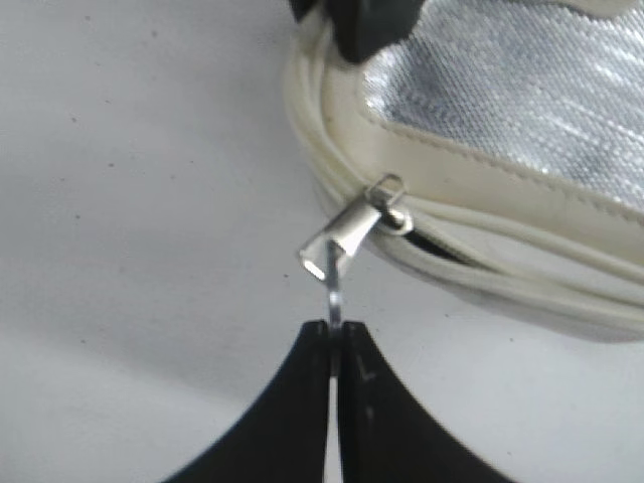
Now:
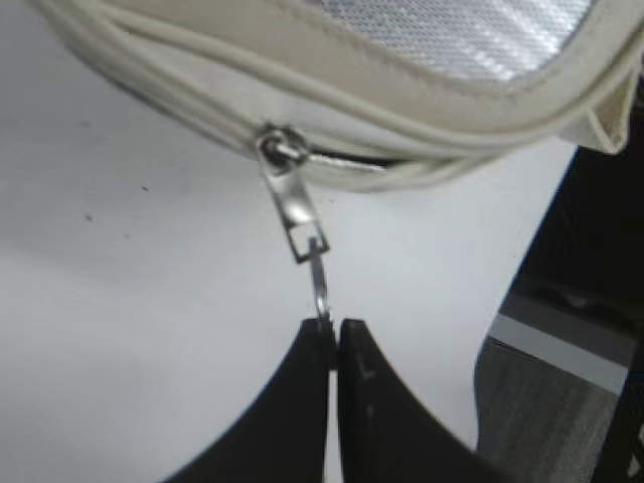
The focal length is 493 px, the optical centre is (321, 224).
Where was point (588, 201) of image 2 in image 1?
out of view
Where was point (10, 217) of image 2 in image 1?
[213, 364]
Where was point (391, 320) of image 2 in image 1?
[598, 468]
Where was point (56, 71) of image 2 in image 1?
[257, 230]
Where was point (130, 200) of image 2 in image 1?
hidden
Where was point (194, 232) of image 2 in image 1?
hidden
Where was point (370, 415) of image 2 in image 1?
on the gripper
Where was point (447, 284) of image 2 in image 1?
out of view
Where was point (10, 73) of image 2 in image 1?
[219, 234]
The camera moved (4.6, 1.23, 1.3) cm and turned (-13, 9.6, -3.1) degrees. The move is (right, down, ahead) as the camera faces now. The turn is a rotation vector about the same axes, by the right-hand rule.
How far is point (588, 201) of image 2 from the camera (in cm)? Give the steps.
Same point in image 1: out of view, so can't triangulate
Estimated depth ≈ 54.6 cm
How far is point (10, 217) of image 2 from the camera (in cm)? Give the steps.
Same point in image 1: (213, 364)
Lens distortion: small
With the camera's turn undone = (213, 364) rotated by (13, -9.6, 3.1) degrees = (123, 244)
Shift in x = 123 − 10 = 113 px
Pixels from centre = 123 − 321 = -198 px
Depth = (focal length × move right − pixels from centre × move ahead) / shift = (493 × 4.6 − (-198) × 1.3) / 113 = (2267.8 − (-257.4)) / 113 = 2525.2 / 113 = 22.3 cm
